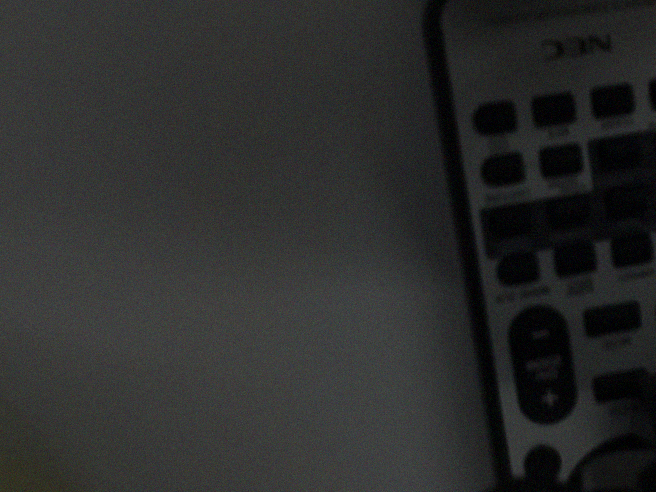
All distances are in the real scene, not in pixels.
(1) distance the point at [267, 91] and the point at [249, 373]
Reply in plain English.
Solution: That's roughly 5.5 cm.
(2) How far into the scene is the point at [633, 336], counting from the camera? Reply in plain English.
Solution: Its depth is about 17.5 cm.
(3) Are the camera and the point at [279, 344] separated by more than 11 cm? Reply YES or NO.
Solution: YES
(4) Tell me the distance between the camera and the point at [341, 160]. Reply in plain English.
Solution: Looks like 18.9 cm.
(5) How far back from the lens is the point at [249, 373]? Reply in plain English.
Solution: It's 19.3 cm away.
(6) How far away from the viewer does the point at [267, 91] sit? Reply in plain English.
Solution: 18.9 cm or so.
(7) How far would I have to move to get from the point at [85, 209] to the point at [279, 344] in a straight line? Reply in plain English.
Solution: About 4.4 cm, straight-line.
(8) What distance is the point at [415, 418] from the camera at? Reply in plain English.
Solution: The depth is 19.2 cm.
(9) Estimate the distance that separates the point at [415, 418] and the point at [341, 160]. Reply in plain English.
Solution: 5.4 cm or so.
